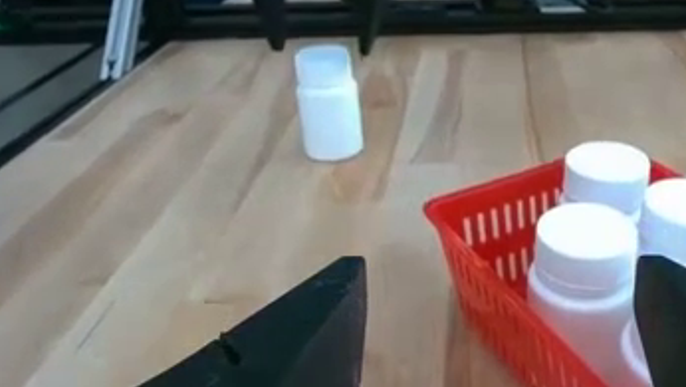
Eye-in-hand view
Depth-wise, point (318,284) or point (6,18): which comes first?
Point (318,284).
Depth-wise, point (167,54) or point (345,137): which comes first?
Point (345,137).
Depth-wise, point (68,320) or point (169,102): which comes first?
Point (68,320).
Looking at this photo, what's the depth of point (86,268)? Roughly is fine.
15 inches.
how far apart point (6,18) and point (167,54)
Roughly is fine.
9 inches.
